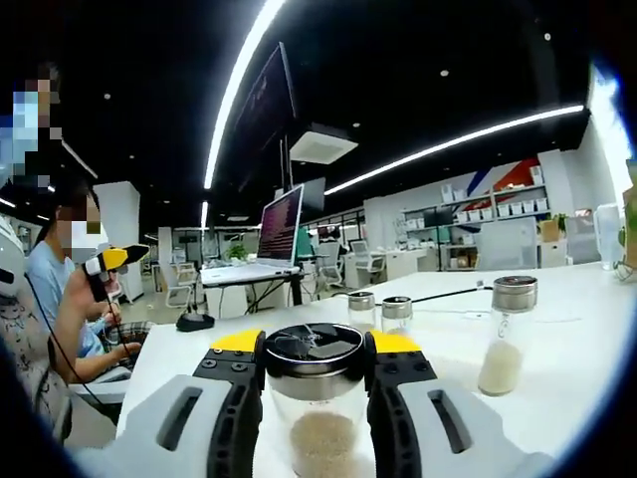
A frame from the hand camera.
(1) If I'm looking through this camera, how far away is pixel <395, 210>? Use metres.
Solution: 5.15 m
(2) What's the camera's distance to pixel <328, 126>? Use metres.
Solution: 2.91 m
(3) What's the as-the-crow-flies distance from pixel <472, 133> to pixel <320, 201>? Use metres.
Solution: 2.81 m
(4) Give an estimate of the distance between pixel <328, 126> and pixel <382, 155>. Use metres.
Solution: 1.56 m
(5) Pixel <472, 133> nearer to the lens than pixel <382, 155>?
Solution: Yes
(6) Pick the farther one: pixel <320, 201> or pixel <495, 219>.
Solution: Pixel <495, 219>
